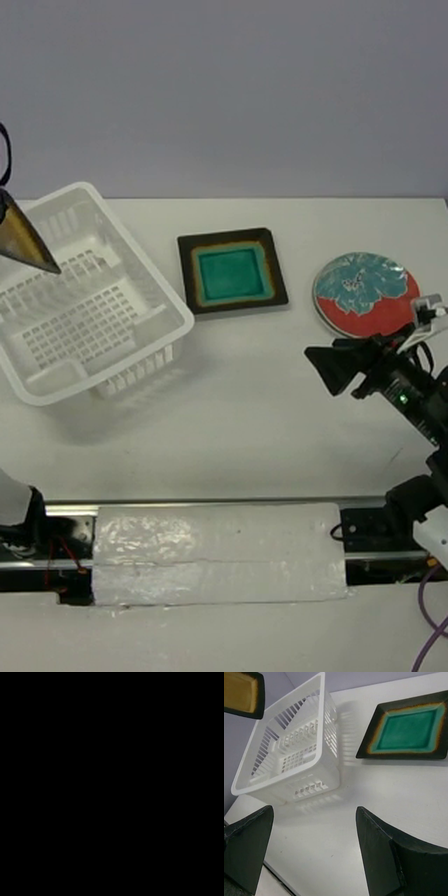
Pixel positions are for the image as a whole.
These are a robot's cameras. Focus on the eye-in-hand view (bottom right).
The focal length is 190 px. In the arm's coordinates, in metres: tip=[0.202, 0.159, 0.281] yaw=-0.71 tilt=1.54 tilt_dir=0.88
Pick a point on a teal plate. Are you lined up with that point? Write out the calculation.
Teal plate: at (410, 731)
Where the gripper would land if it went straight down: (403, 877)
Gap right in the image ≈ 0.103 m
Gap up in the image ≈ 0.317 m
Image right, in the arm's axes = (cos(yaw), sin(yaw)) = (cos(-0.71), sin(-0.71)) = (0.758, -0.652)
Image up, in the arm's axes = (-sin(yaw), cos(yaw)) = (0.652, 0.758)
Move = gap right × image right + gap up × image up = 0.103 × (0.758, -0.652) + 0.317 × (0.652, 0.758) = (0.285, 0.173) m
Target = tip + move = (0.202, 0.159) + (0.285, 0.173) = (0.487, 0.332) m
Length of the move = √(0.285² + 0.173²) = 0.333 m
Lined up (within 0.02 m)? 0.333 ≥ 0.02, so no
